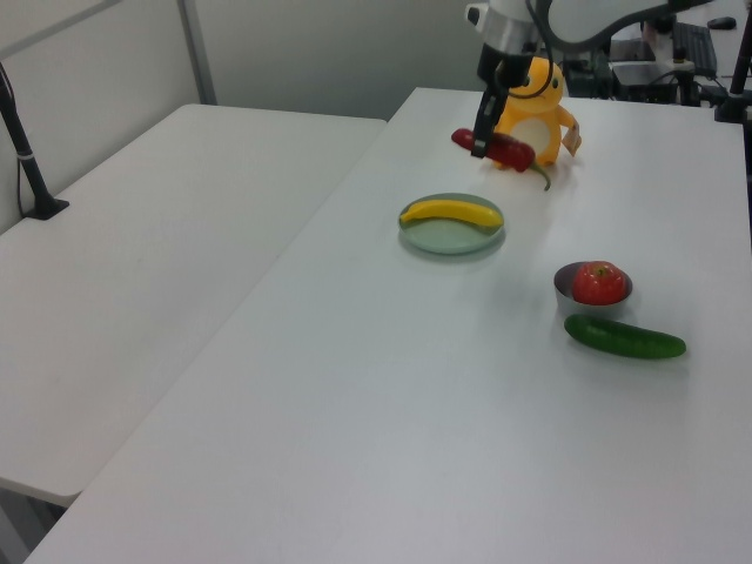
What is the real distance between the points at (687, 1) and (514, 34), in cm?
23.8
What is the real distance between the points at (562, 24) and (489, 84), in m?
0.195
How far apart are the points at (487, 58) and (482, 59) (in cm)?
1.2
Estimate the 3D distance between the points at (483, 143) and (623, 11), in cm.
31.9
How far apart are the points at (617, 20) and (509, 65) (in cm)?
19.7
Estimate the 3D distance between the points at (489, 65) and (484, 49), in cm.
2.4
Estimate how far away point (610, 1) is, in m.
0.844
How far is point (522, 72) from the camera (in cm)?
104.1
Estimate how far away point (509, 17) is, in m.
0.985
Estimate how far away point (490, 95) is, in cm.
106.6
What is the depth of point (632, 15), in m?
0.848
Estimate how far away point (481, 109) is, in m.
1.054
